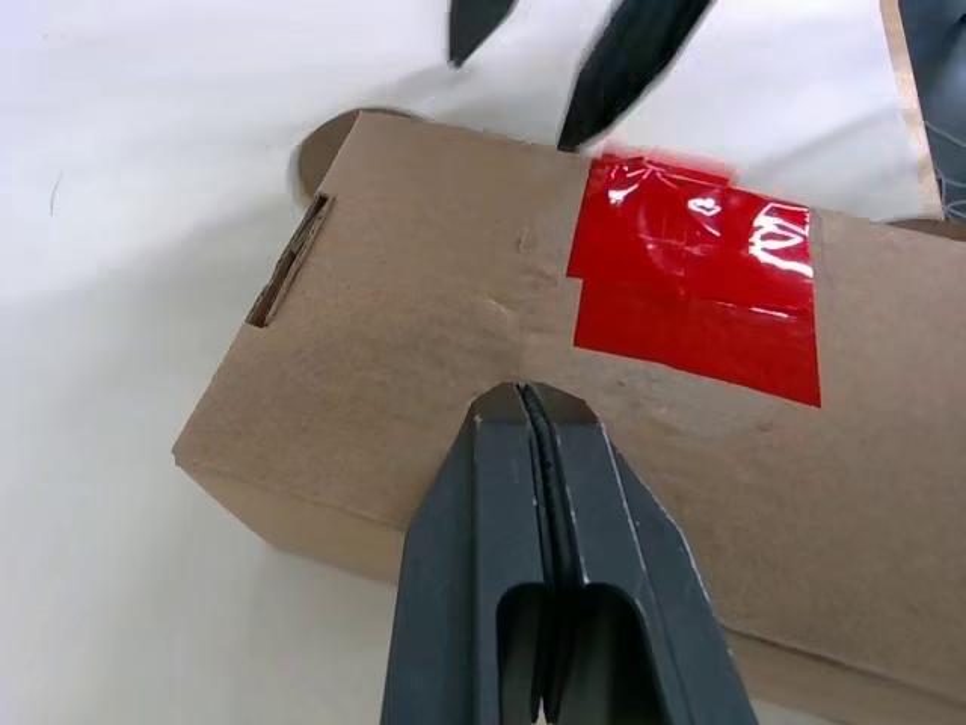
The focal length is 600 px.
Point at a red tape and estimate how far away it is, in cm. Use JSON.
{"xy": [692, 265], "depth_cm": 11.7}
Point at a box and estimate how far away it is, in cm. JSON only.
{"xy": [420, 290], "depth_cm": 11.3}
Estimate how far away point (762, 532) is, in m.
0.091
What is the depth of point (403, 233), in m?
0.120
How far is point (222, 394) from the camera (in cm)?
10.0
